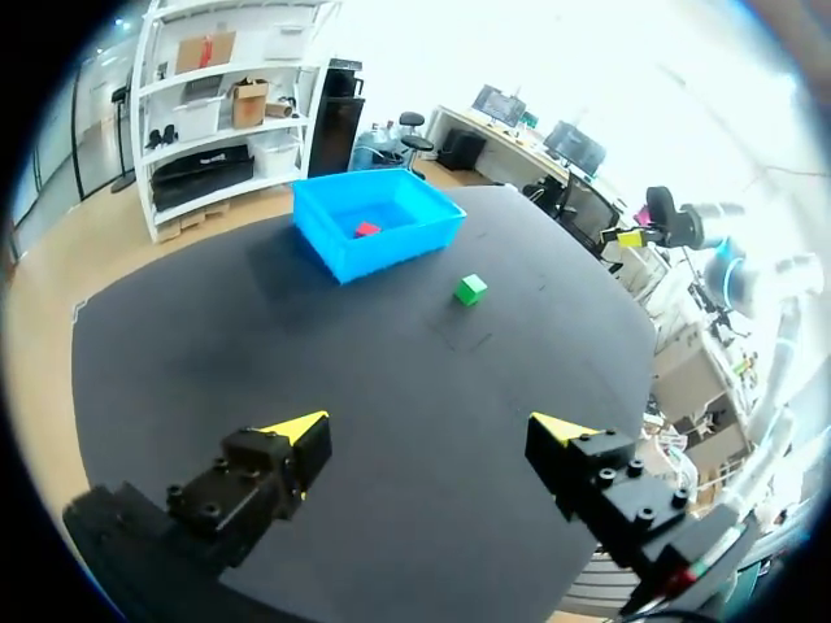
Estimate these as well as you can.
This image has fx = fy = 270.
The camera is 10 inches above the table.
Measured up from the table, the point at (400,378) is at 0 inches.
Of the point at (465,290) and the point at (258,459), the point at (258,459) is higher.
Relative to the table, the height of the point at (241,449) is 7 inches.
